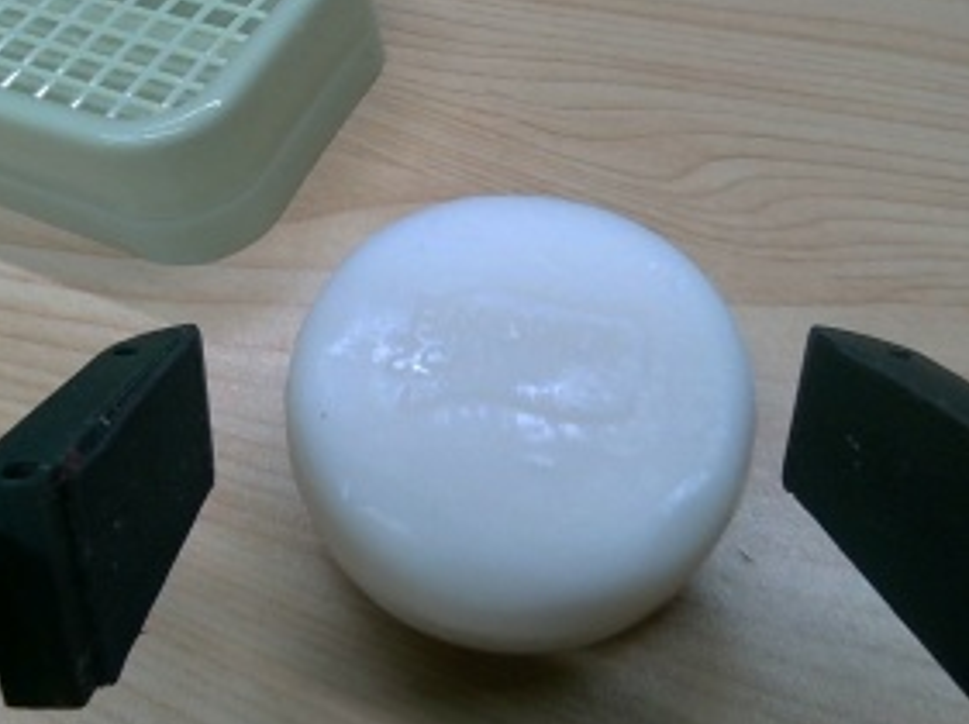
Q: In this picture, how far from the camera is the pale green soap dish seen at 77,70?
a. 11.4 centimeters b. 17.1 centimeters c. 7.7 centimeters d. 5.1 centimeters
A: b. 17.1 centimeters
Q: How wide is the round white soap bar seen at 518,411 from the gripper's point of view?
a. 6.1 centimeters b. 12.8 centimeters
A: a. 6.1 centimeters
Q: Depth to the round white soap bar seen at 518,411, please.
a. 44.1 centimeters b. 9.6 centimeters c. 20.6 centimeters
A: b. 9.6 centimeters
